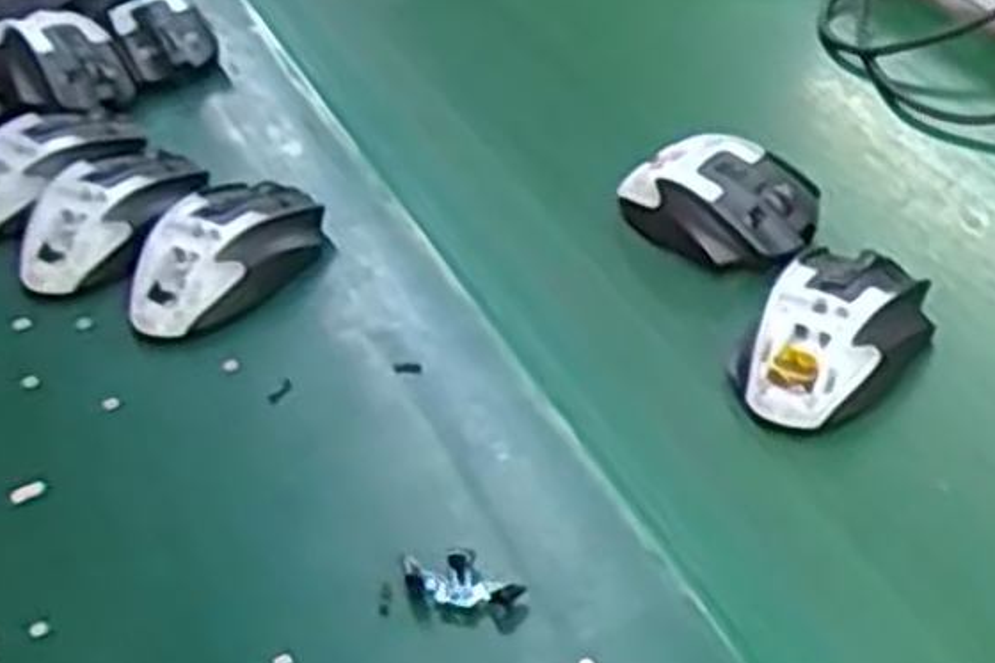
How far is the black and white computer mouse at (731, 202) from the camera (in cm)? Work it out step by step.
Edge pixels: (617, 201), (821, 201)
Real size ≈ 11.1 cm
Size in pixels = 821 − 617 = 204 px
Focal length ≈ 1390 px
Depth = focal length × real size ÷ size in pixels = 1390 × 11.1 ÷ 204 = 75.6 cm
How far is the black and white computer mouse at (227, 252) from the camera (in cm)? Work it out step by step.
Edge pixels: (130, 325), (323, 206)
Real size ≈ 12.0 cm
Size in pixels = √((323 − 130)² + (325 − 206)²) = 227 px
Depth = focal length × real size ÷ size in pixels = 1390 × 12.0 ÷ 227 = 73.5 cm
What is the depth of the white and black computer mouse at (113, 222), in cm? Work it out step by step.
Edge pixels: (164, 149), (28, 292)
Real size ≈ 11.0 cm
Size in pixels = √((164 − 28)² + (292 − 149)²) = 197 px
Depth = focal length × real size ÷ size in pixels = 1390 × 11.0 ÷ 197 = 77.6 cm
